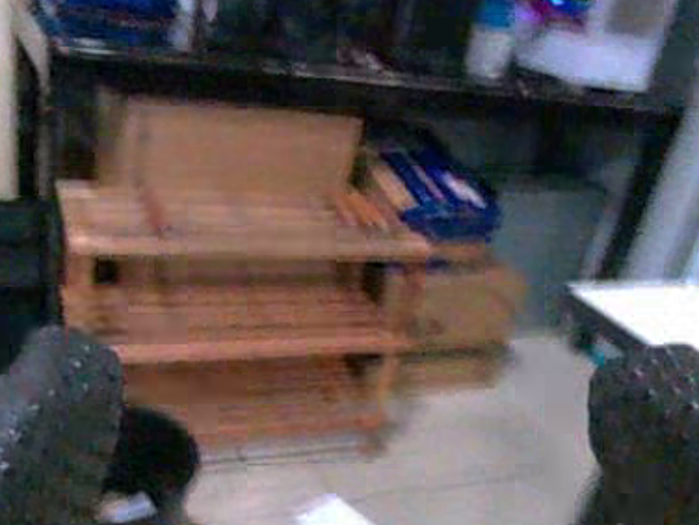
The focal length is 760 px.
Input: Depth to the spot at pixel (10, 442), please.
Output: 6.9 cm.
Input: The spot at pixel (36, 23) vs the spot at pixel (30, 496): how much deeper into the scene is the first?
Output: 115.9 cm.
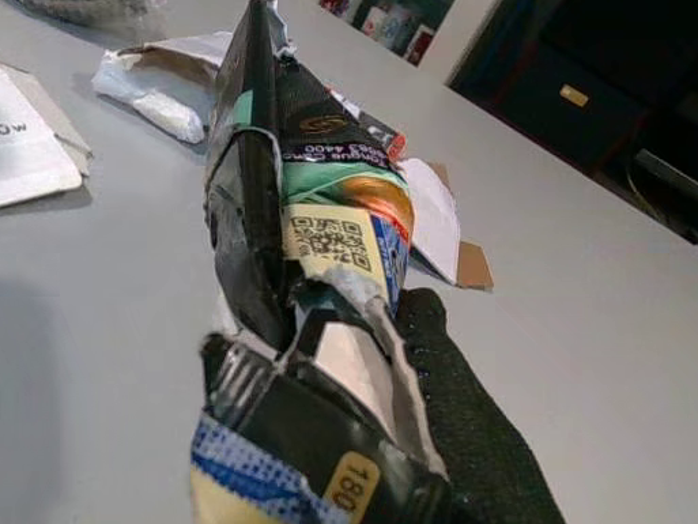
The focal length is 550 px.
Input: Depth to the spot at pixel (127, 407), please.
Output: 16.6 cm.
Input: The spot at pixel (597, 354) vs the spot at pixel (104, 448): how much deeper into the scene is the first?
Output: 18.3 cm.
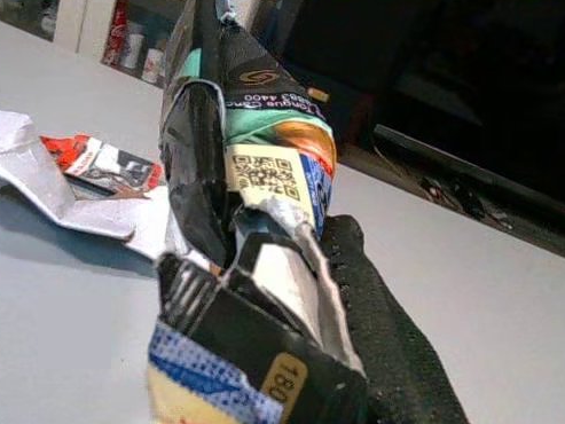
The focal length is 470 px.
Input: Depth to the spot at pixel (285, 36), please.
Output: 99.8 cm.
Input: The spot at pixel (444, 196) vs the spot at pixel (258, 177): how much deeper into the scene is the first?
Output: 100.5 cm.
